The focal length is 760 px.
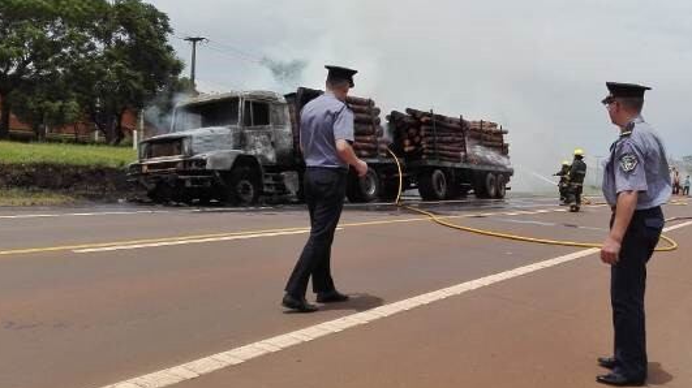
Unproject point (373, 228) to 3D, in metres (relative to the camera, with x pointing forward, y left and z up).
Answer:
(12.55, -0.46, -0.57)

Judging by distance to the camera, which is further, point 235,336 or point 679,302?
point 679,302

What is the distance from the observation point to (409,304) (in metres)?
6.58

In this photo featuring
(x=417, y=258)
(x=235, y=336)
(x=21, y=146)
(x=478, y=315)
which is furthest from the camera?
(x=21, y=146)

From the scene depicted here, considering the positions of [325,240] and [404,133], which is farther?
[404,133]

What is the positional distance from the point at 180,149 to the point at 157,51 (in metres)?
22.5

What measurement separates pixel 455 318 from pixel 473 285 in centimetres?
157

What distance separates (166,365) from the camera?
4545 mm

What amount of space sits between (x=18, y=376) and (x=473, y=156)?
923 inches

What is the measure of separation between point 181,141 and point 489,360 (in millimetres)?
13856

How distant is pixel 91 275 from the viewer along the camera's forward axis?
7.23 meters

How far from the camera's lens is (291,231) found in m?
11.5

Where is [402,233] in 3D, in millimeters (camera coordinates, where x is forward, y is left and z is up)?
(12055, -896, -636)

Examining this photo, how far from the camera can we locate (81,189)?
19.7 meters

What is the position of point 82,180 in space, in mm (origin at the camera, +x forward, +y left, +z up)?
(20127, 6928, 357)

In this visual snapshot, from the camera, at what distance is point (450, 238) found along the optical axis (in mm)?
11698

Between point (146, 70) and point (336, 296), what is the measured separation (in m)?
34.6

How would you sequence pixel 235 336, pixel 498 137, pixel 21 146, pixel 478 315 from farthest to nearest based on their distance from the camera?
pixel 498 137 → pixel 21 146 → pixel 478 315 → pixel 235 336

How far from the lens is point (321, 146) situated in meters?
6.04

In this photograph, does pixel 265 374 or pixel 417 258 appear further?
pixel 417 258

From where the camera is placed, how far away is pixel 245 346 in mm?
4987

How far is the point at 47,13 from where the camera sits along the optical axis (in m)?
38.3

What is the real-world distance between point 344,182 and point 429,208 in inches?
519
